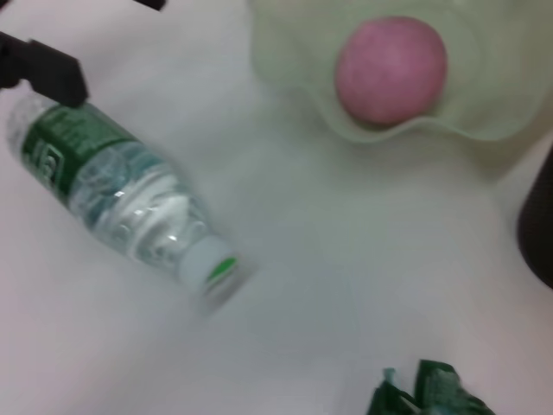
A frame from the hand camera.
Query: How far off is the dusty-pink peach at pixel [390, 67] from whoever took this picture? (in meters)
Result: Approx. 0.288 meters
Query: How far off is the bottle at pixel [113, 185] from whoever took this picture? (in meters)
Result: Approx. 0.286 meters
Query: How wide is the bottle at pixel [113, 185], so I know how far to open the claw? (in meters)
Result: Approx. 0.057 meters
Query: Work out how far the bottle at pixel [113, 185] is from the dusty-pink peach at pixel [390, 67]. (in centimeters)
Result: Approx. 16.4 centimeters
